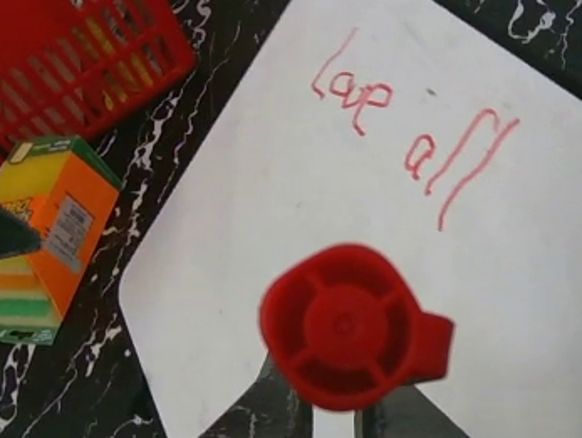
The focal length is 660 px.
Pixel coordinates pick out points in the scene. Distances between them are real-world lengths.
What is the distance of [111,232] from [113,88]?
0.486 ft

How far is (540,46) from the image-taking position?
510 mm

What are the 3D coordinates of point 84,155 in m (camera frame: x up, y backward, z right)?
(0.052, -0.567, -0.171)

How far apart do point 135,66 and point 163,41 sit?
0.035 metres

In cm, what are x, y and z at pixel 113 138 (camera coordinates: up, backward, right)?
(7.7, -66.0, -17.1)

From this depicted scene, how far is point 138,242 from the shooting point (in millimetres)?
558

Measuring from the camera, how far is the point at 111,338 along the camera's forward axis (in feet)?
1.658

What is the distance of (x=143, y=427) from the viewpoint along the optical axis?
1.465 feet

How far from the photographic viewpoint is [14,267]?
50.9 centimetres

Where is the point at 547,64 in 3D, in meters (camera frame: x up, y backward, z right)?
(0.119, -0.498, 0.197)

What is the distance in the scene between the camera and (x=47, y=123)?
62.8 cm

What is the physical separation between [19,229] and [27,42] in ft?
0.755

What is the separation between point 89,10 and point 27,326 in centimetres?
26.7

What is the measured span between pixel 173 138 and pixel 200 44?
0.437 feet

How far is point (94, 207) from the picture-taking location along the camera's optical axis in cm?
57.4

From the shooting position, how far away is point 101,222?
1.912 feet

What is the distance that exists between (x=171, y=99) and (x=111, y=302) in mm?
226

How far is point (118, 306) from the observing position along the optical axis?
0.522m
